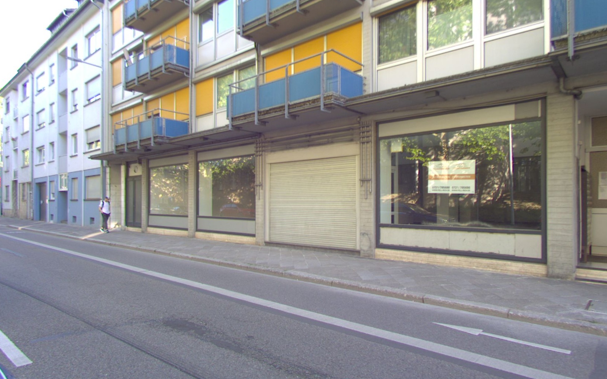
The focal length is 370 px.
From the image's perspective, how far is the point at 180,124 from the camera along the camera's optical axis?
1432 cm

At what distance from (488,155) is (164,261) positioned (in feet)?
43.4

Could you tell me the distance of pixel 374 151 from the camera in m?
9.26

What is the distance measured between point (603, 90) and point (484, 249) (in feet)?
11.4

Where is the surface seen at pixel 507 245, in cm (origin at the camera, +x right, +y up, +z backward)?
(402, -109, -735)

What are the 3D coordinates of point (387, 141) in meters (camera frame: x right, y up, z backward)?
(2.19, 1.19, -9.63)

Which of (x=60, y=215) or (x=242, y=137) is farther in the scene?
(x=60, y=215)

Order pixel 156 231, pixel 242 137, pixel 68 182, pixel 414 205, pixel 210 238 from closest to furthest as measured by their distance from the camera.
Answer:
pixel 242 137 < pixel 210 238 < pixel 156 231 < pixel 414 205 < pixel 68 182

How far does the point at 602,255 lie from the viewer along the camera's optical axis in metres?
8.03

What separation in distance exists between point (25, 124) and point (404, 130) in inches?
1402

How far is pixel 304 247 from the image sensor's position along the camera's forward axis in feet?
35.2

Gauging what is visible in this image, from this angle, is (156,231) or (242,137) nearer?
(242,137)

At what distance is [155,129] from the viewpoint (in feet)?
44.9

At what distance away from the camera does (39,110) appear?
95.9 ft

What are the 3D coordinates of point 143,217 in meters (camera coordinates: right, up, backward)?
(-7.44, -1.28, -17.09)

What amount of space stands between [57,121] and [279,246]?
2299 cm

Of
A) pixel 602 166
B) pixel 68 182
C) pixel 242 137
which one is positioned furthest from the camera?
pixel 68 182

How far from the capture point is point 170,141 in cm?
1386

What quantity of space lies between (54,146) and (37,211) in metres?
6.34

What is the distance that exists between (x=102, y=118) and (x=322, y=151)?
15159 millimetres

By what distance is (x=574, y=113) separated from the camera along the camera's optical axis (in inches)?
261

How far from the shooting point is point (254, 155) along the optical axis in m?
12.0

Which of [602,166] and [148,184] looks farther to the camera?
[148,184]
